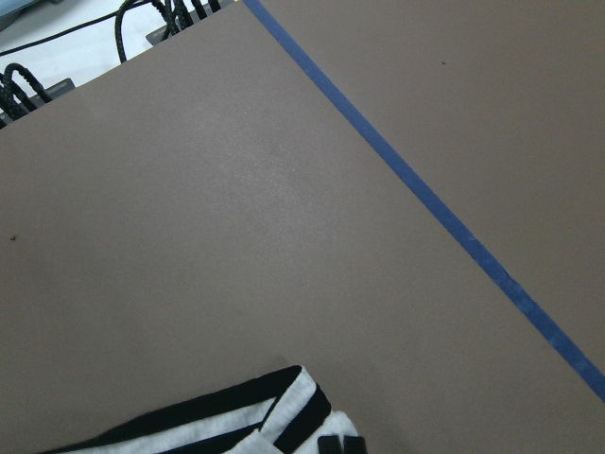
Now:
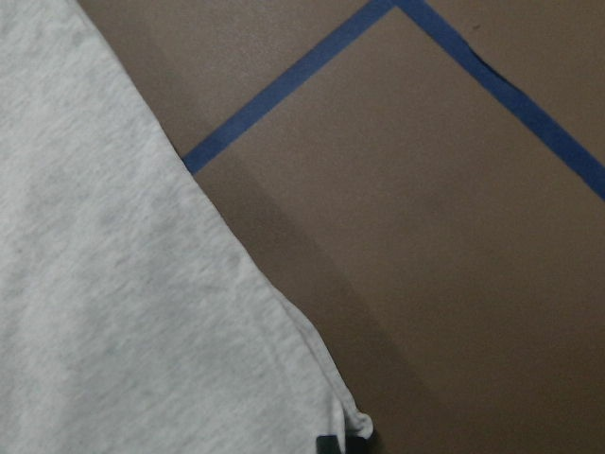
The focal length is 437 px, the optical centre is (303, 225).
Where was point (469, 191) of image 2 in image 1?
out of view
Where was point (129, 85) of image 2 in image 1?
out of view
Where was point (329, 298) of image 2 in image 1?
out of view
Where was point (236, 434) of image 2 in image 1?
out of view
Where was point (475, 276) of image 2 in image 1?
out of view
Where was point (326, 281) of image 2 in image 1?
out of view
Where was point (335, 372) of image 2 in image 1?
out of view
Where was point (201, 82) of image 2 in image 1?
out of view
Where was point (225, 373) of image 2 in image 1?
out of view
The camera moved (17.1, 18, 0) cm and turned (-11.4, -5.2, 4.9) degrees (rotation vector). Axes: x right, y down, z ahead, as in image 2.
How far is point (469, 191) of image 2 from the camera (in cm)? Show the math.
Match in image 1: out of view, so can't triangulate
Estimated depth: about 17.8 cm
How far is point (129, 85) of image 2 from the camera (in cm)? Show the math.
Match in image 1: out of view, so can't triangulate
Estimated depth: about 19.8 cm
